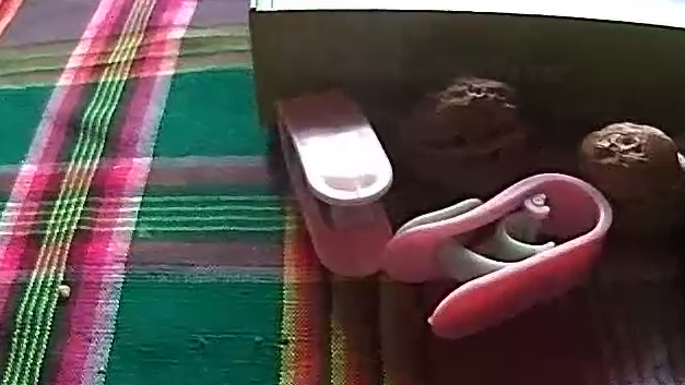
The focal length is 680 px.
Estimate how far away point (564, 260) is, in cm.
13.1
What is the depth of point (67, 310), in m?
0.142
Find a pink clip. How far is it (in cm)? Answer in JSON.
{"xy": [509, 268], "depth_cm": 12.8}
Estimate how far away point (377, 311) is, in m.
0.143
